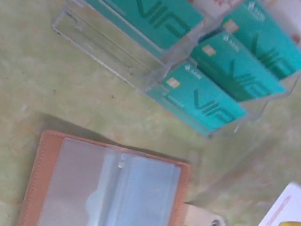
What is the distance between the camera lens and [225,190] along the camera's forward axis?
1.098ft

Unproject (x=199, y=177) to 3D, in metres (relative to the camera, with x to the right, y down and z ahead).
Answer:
(0.053, 0.071, 0.316)

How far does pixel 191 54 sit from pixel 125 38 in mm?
63

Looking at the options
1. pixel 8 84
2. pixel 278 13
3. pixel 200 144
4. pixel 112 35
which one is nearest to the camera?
pixel 8 84

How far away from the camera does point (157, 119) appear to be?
28.9cm

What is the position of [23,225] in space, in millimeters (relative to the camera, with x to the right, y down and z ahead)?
(-98, 87, 211)

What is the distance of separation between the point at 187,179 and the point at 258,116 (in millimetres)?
127

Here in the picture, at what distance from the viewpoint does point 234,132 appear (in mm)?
341

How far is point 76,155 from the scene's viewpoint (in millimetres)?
233

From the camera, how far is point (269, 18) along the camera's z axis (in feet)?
0.767

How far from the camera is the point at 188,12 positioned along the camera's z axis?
0.228m

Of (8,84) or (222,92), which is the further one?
(222,92)

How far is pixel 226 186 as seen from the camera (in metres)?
0.336

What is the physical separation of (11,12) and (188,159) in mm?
216

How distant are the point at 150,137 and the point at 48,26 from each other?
13.8 cm

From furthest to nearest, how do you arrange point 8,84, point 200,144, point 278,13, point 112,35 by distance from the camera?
point 200,144, point 112,35, point 278,13, point 8,84

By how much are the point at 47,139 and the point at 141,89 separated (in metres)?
0.103

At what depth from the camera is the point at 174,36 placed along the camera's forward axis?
0.794 feet

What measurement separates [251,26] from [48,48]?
0.166 meters

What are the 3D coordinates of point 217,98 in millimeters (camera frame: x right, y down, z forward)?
(61, -13, 273)

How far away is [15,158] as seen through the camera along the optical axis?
8.75 inches

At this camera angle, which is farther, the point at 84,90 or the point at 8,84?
the point at 84,90

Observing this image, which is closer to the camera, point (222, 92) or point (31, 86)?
point (31, 86)
